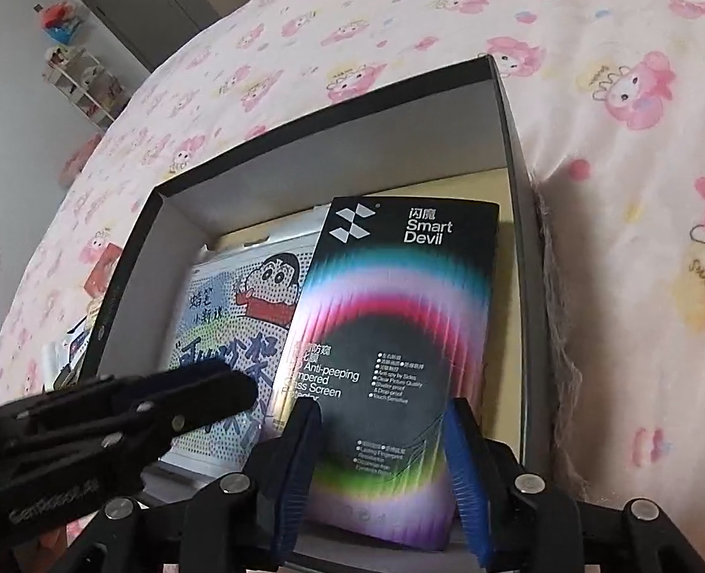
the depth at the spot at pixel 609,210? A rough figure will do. Looks like 0.20 meters.
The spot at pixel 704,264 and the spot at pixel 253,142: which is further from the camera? It's the spot at pixel 253,142.
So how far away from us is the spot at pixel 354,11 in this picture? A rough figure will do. I'd estimate 0.58 meters.
